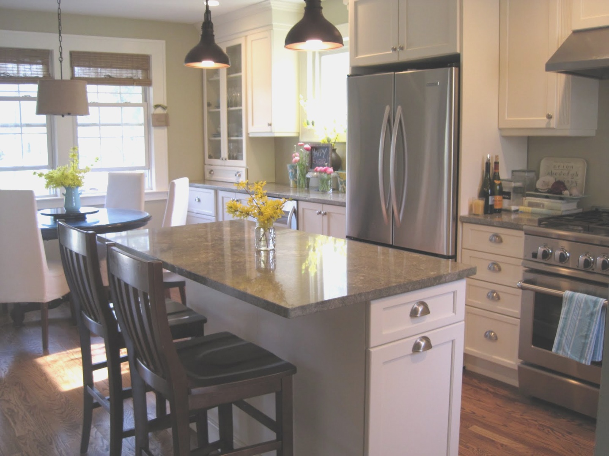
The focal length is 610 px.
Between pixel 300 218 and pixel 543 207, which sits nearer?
pixel 543 207

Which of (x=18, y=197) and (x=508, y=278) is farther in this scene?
(x=18, y=197)

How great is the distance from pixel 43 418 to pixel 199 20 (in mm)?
4098

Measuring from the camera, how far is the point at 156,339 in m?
1.78

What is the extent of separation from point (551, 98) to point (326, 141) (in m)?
1.98

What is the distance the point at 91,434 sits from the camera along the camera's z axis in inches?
112

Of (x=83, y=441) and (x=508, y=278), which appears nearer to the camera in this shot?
(x=83, y=441)

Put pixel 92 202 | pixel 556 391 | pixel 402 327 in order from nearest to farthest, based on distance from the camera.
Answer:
pixel 402 327, pixel 556 391, pixel 92 202

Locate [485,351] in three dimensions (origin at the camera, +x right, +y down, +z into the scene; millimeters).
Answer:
(1029, 705, 3441)

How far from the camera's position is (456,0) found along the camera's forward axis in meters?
3.29

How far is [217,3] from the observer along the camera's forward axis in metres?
5.05

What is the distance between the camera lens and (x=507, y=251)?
3.26 m

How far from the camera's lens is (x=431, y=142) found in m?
3.44

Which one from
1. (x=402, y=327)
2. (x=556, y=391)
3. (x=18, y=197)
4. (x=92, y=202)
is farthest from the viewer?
(x=92, y=202)

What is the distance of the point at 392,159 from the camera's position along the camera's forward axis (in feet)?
11.9

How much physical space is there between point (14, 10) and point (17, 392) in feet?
11.4

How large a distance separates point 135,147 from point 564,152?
3.99 meters

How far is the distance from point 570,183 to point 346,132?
1.46 m

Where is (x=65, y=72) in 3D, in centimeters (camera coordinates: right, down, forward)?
(-215, -140, 545)

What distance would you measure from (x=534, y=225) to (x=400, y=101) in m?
1.05

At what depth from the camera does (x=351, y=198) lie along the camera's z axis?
13.0 feet

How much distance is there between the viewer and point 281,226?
135 inches

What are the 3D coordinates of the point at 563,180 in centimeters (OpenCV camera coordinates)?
(155, -29, 362)
